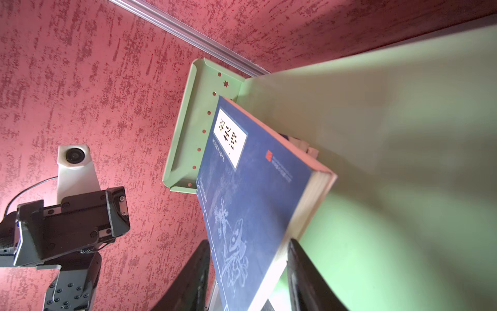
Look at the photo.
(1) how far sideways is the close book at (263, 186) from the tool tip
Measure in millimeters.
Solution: 11 millimetres to the right
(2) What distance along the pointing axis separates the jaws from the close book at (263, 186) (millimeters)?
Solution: ~31 millimetres
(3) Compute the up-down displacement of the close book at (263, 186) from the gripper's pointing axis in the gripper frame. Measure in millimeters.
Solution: 18 millimetres up
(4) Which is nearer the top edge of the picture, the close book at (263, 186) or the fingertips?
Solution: the close book at (263, 186)
